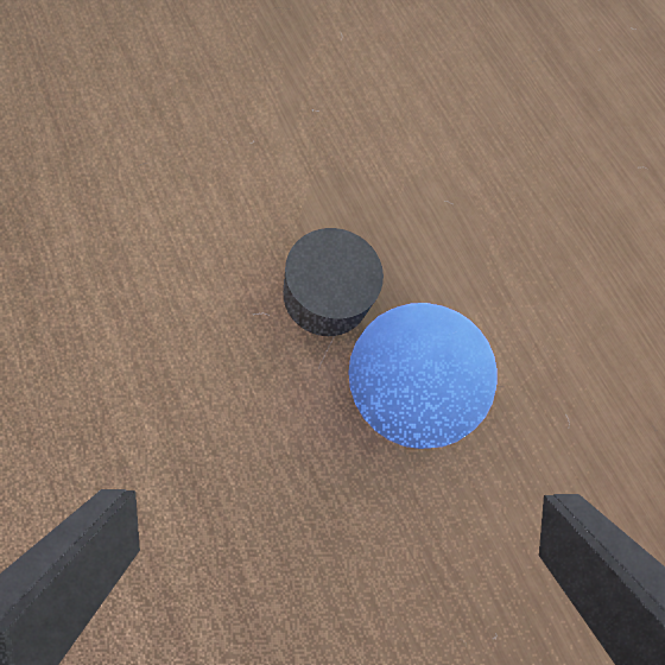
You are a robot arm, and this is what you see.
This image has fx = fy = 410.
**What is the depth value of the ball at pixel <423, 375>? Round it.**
16 cm

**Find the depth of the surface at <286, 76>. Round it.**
28 cm

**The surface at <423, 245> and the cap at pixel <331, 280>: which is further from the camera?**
the surface at <423, 245>

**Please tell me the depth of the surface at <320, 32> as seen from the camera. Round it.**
29 cm

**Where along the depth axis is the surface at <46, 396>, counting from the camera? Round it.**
20 cm

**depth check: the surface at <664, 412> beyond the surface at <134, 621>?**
yes

